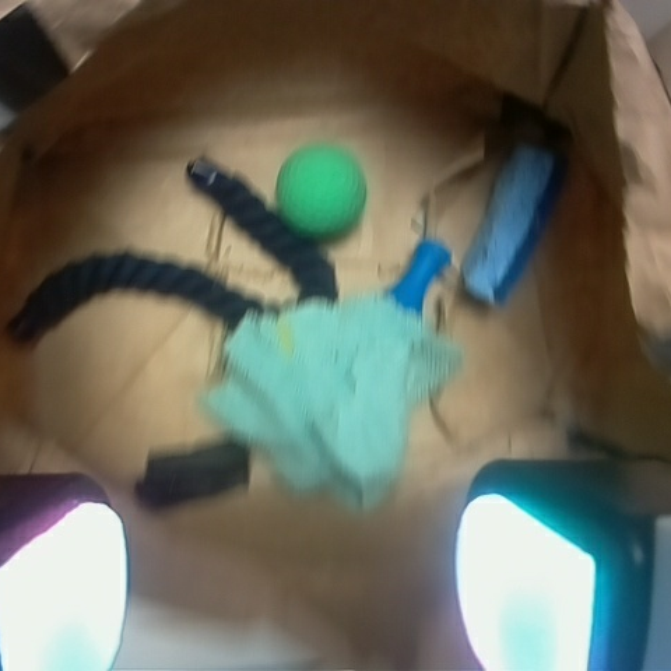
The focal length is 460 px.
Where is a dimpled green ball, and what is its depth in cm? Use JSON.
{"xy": [322, 189], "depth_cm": 21.1}
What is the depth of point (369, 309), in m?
0.207
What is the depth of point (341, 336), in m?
0.207
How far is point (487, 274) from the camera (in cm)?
21.1
